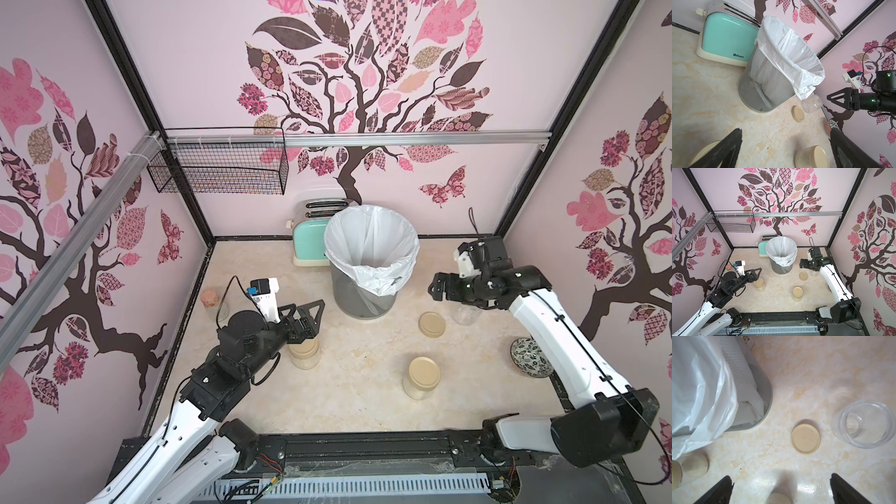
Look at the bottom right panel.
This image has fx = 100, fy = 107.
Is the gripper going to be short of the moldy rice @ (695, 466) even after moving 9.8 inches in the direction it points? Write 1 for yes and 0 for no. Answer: 0
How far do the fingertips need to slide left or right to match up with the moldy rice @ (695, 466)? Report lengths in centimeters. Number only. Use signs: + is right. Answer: -29.5
